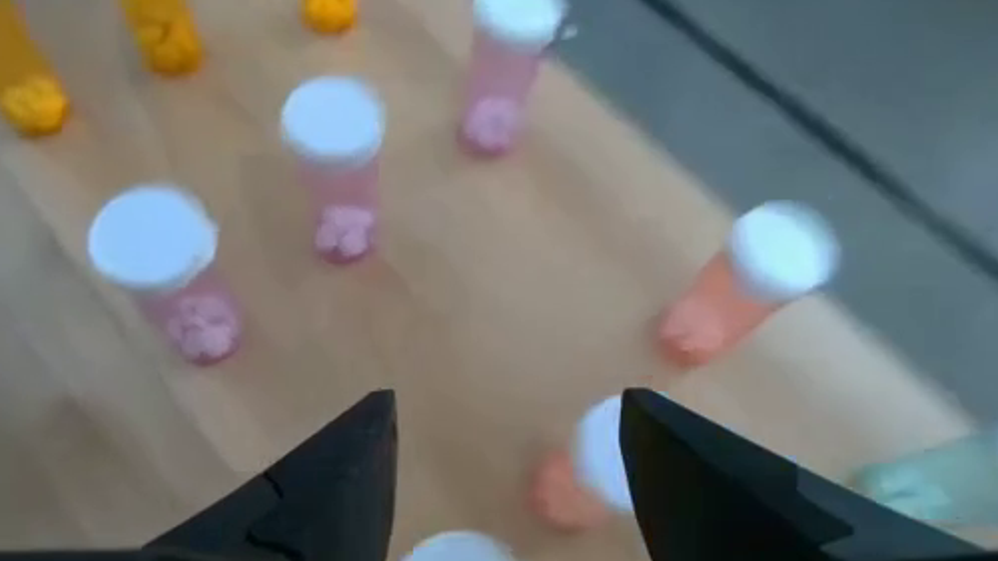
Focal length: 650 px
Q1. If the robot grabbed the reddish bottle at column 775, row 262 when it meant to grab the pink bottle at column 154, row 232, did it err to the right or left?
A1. right

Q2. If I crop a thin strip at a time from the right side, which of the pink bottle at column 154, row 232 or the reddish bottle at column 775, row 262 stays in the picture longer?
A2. the pink bottle

